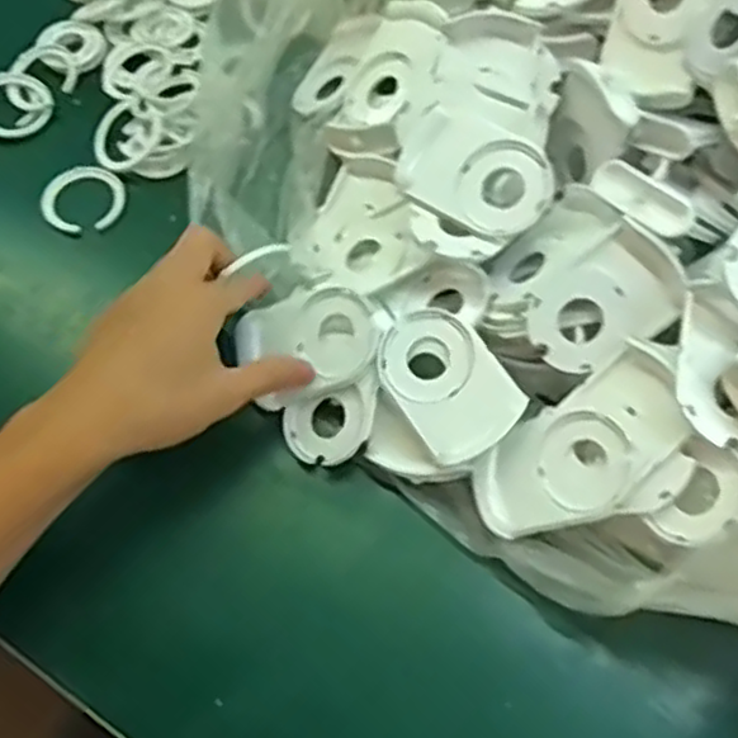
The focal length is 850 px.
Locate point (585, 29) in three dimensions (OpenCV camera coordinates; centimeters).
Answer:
(12.7, -20.0, 49.9)

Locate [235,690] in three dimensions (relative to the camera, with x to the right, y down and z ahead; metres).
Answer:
(-0.067, 0.162, 0.428)

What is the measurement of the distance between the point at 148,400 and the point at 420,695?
20.7cm

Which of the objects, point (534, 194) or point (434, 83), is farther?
point (434, 83)

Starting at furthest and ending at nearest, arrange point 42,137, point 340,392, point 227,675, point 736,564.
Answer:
point 42,137 → point 340,392 → point 227,675 → point 736,564

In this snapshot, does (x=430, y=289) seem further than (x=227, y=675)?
Yes

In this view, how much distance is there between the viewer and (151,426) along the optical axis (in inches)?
16.29

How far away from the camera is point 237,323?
0.488 metres

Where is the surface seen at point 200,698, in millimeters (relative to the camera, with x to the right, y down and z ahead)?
(-84, 165, 426)

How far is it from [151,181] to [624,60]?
308 millimetres

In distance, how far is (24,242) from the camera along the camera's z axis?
0.557 m

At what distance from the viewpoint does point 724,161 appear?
18.58 inches

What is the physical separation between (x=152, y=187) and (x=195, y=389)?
0.663ft

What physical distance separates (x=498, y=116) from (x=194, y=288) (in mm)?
193

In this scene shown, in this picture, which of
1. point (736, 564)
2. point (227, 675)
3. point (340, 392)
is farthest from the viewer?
point (340, 392)

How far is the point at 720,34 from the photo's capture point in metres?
0.457

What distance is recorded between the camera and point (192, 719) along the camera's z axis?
16.55 inches

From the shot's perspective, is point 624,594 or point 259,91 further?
point 259,91

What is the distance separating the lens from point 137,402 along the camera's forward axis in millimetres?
408

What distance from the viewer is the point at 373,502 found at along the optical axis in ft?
1.547

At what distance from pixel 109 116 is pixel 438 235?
266 mm

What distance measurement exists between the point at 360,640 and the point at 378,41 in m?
0.375

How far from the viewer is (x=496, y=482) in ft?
1.465
